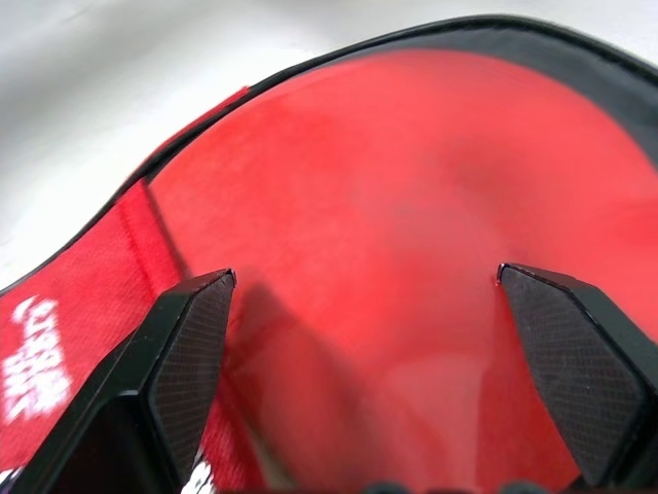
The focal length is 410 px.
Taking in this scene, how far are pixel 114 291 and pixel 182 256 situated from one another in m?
0.02

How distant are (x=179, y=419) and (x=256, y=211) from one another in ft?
0.23

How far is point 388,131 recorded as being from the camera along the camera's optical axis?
132 millimetres

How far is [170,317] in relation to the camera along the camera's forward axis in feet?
0.23

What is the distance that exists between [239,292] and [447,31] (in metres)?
0.14

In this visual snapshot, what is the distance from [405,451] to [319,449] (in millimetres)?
19

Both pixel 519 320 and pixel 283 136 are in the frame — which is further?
pixel 283 136

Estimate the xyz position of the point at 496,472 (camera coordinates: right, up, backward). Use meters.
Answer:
(0.036, -0.048, -0.084)

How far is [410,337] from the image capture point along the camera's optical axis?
0.10 meters

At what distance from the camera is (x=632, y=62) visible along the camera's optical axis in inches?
5.39

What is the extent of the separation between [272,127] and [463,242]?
0.245 ft

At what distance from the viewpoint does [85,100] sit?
0.20 metres

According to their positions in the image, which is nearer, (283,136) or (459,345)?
(459,345)

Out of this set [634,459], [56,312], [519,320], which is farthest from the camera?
[56,312]

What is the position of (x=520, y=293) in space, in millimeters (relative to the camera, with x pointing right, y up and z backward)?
(45, -11, -92)

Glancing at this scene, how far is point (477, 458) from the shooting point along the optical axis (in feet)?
0.28

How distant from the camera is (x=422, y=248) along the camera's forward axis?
0.366 ft

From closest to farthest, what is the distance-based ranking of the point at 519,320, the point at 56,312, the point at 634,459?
the point at 634,459 < the point at 519,320 < the point at 56,312

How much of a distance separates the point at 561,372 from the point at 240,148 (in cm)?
11.2

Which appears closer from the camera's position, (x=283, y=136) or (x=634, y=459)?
(x=634, y=459)

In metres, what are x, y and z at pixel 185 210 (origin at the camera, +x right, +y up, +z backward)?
(-0.044, 0.011, -0.129)

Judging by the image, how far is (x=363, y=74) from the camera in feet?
0.48

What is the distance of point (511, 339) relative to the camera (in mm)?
98
